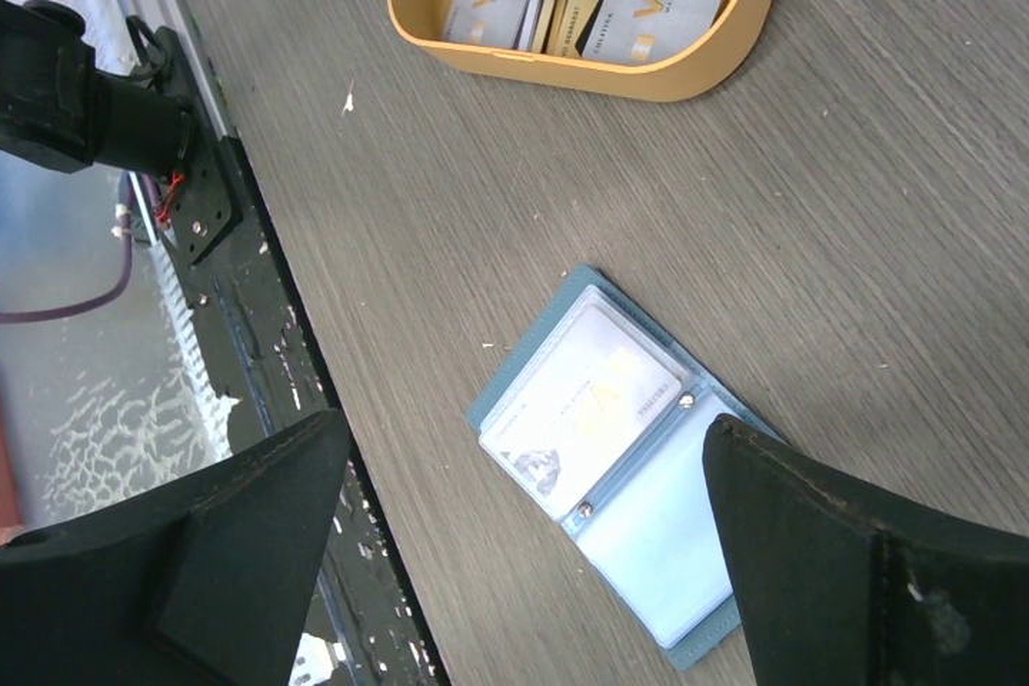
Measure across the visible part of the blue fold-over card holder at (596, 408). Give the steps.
Actual size ≈ 9.9 cm
Opposite edges: (563, 528), (724, 388)
Size in the image = sqrt((724 - 563)^2 + (528 - 388)^2) = 213 px
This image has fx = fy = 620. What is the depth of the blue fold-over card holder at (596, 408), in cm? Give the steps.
Depth = focal length * actual size / size in the image = 620 * 9.9 / 213 = 28.8 cm
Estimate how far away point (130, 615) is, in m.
0.070
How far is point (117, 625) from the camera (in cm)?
6.8
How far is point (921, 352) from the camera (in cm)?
22.5
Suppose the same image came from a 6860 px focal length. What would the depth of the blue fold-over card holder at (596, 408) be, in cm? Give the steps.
Depth = focal length * actual size / size in the image = 6860 * 9.9 / 213 = 318.8 cm
